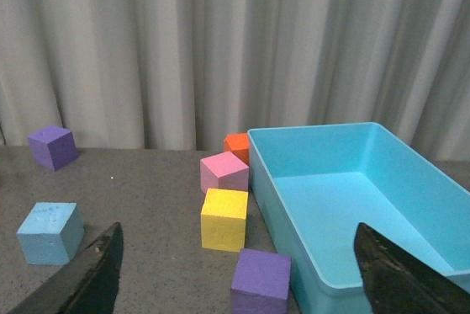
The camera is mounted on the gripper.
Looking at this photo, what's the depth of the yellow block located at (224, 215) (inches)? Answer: ~16.9 in
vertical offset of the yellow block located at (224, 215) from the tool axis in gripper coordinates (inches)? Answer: down 8.2 in
